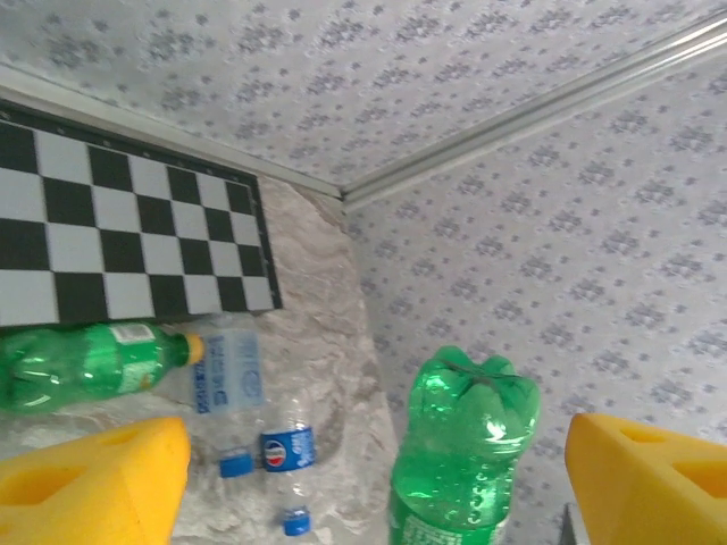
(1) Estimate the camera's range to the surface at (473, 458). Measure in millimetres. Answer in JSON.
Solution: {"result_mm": 195}
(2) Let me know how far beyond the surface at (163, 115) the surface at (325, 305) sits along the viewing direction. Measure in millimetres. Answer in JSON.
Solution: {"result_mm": 167}
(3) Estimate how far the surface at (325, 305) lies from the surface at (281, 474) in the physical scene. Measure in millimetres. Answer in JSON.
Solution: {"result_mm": 279}
